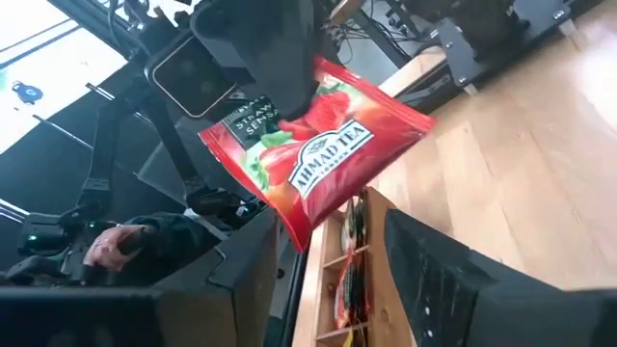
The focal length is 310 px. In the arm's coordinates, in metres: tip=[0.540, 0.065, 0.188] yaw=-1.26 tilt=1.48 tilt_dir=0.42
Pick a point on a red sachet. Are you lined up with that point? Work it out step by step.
Red sachet: at (323, 153)
Where the gripper would land if it went straight down: (337, 225)
Offset right in the image ≈ 0.012 m (as if seen from straight overhead; perspective puts the point's pixel left of the landing spot)
Offset up in the image ≈ 0.016 m
Image right, in the arm's axes = (cos(yaw), sin(yaw)) = (cos(-1.26), sin(-1.26)) = (0.306, -0.952)
Image up, in the arm's axes = (-sin(yaw), cos(yaw)) = (0.952, 0.306)
Move = offset right × image right + offset up × image up = 0.012 × (0.306, -0.952) + 0.016 × (0.952, 0.306) = (0.019, -0.007) m
Target = tip + move = (0.540, 0.065) + (0.019, -0.007) = (0.559, 0.058) m
Length of the move = √(0.019² + (-0.007)²) = 0.02025 m
Lined up (within 0.02 m)? 0.02025 ≥ 0.02, so no
